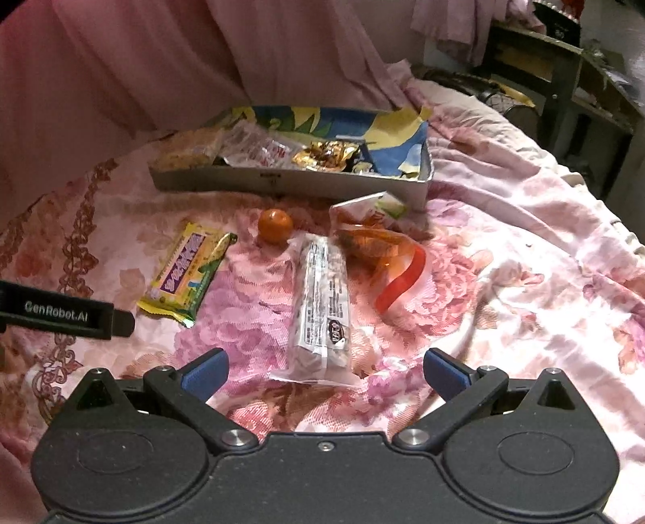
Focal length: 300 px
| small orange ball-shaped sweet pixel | x=275, y=226 |
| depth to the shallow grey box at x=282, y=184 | 312 mm |
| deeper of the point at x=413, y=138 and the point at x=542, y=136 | the point at x=542, y=136 |
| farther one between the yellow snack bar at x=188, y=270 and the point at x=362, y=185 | the point at x=362, y=185 |
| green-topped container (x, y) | not in the image |
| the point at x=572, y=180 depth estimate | 316 mm |
